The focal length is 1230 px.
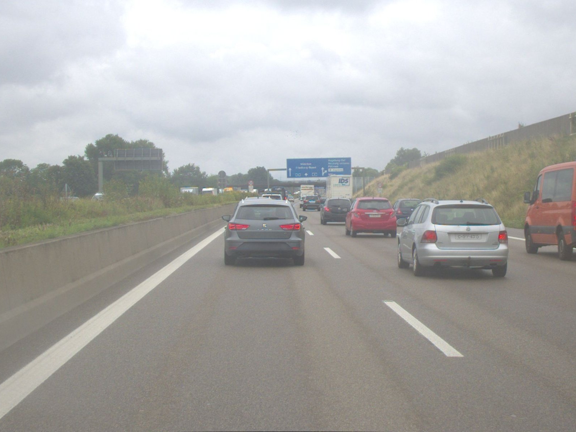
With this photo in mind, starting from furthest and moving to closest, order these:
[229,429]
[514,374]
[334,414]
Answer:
[514,374], [334,414], [229,429]

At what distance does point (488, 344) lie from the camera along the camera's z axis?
42.1 ft

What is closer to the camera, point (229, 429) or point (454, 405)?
point (229, 429)

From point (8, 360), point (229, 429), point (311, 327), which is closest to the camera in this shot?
point (229, 429)

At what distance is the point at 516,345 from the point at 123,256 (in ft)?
32.5

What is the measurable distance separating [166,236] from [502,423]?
21.7 meters

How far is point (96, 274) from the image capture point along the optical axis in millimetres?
17815

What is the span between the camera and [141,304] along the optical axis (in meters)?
17.0

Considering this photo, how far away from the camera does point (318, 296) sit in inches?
733

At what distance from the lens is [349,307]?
16915 mm

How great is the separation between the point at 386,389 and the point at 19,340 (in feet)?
13.4

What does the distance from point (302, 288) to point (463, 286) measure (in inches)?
117

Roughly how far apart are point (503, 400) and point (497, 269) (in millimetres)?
12134

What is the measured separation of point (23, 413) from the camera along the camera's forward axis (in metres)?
8.62

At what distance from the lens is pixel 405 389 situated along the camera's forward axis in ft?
32.3

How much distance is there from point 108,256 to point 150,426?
11544 mm

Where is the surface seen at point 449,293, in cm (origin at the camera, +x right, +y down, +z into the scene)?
(251, 120, 1922)

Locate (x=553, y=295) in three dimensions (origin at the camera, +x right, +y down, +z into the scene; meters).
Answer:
(4.11, 1.22, 19.18)

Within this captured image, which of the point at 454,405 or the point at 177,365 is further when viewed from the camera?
the point at 177,365

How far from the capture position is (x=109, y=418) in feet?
27.5

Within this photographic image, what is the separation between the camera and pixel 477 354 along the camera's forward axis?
1183 centimetres

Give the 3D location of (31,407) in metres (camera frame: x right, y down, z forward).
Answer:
(-1.84, 1.36, 8.84)

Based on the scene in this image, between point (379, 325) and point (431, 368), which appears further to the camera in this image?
point (379, 325)
